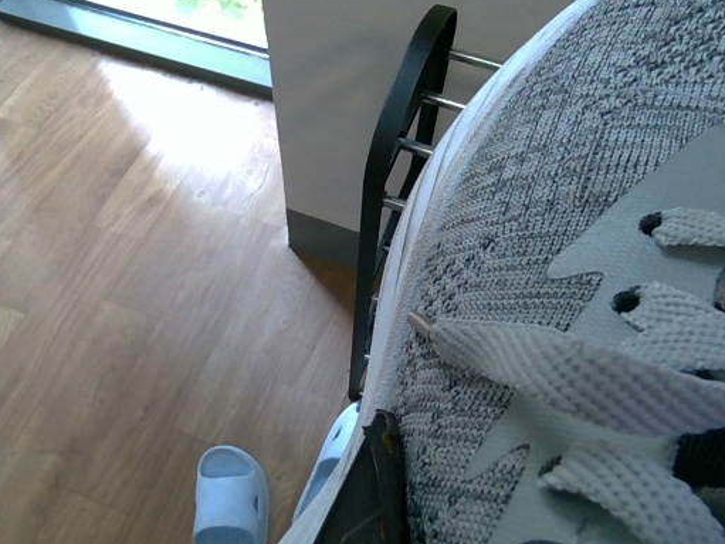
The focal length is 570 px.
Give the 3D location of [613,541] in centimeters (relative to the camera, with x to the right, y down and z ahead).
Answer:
(2.8, 3.1, 6.3)

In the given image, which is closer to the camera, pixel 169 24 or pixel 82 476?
pixel 82 476

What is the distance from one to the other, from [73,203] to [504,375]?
3.306 feet

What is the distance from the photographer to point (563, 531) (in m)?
0.065

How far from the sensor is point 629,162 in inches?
3.65

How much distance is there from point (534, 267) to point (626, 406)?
28mm

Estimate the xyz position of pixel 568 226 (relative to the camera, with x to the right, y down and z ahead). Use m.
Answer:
(0.032, -0.007, 0.090)

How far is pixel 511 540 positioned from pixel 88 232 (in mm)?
970

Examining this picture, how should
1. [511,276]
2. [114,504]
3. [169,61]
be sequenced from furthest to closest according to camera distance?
[169,61] → [114,504] → [511,276]

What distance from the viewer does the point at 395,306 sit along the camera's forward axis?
4.36 inches

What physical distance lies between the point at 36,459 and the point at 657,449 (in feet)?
2.754

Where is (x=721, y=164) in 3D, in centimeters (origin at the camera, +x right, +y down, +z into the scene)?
(5.4, -1.6, 8.7)

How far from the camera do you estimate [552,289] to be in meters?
0.084

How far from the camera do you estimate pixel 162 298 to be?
85.8cm

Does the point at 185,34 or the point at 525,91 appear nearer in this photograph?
the point at 525,91

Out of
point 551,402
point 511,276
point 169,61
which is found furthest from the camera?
point 169,61

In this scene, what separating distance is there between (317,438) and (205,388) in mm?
174

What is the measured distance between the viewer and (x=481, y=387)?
81 mm

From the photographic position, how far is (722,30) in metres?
0.102

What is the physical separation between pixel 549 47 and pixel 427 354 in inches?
2.87

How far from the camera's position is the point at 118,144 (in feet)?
3.308

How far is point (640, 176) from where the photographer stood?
9.1 centimetres

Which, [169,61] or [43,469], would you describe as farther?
[169,61]
